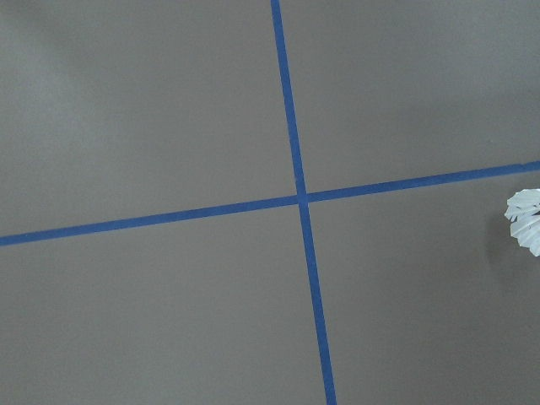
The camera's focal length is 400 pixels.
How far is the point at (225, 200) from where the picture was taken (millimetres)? Around 452 mm.
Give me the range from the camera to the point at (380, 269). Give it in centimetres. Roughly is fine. Around 43 cm.
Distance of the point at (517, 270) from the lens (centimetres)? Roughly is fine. Around 42 cm.
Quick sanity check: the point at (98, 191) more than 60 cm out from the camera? Nope.
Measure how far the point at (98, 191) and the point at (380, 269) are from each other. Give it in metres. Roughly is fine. Around 0.33 m.
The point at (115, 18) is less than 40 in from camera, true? Yep.
